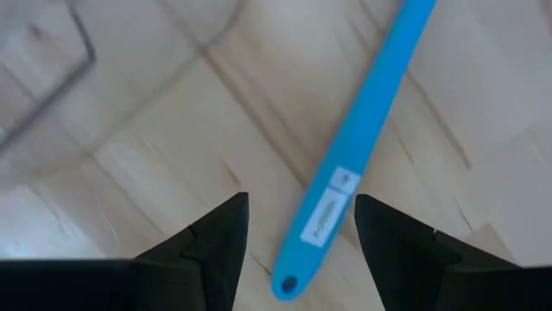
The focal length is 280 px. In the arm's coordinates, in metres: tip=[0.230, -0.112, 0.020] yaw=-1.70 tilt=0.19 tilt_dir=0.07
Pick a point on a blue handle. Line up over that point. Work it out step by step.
Blue handle: at (321, 214)
Spot straight below the gripper: (299, 180)
Offset right in the picture ~ 0.010 m
Offset up in the picture ~ -0.013 m
Picture right, in the arm's axes = (cos(yaw), sin(yaw)) = (cos(-1.70), sin(-1.70)) = (-0.129, -0.992)
Picture up, in the arm's axes = (-sin(yaw), cos(yaw)) = (0.992, -0.129)
Move = offset right * picture right + offset up * picture up = 0.010 * (-0.129, -0.992) + (-0.013) * (0.992, -0.129) = (-0.014, -0.008) m
Target = tip + move = (0.230, -0.112) + (-0.014, -0.008) = (0.216, -0.120) m
Length of the move = sqrt((-0.014)**2 + (-0.008)**2) = 0.016 m
Already lined up (within 0.02 m)? 0.016 < 0.02, so yes
